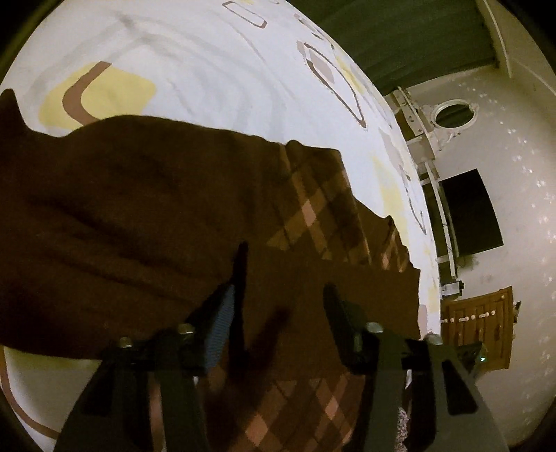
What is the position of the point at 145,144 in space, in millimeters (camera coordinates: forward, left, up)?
(91, 73, 49)

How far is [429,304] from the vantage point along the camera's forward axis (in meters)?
0.526

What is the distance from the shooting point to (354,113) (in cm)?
42.6

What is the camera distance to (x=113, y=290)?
69 mm

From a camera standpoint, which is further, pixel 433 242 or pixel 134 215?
pixel 433 242

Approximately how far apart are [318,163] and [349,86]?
1.728 feet

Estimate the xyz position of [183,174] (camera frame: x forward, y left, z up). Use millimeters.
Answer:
(103, 52, 33)

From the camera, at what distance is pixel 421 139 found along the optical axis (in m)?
1.722

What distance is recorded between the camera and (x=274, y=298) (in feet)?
0.437

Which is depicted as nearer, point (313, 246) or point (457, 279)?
point (313, 246)

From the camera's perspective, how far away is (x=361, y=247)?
21.1cm

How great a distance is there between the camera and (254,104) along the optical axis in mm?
177

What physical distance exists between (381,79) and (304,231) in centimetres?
316.0

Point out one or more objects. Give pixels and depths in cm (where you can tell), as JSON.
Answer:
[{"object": "bed", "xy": [215, 52]}, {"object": "cloth", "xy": [121, 215], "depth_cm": 7.6}]

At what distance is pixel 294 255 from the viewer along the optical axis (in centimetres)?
15.4

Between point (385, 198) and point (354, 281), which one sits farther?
point (385, 198)

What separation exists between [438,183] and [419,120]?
2.567ft

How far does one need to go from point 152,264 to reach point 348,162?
0.939 feet
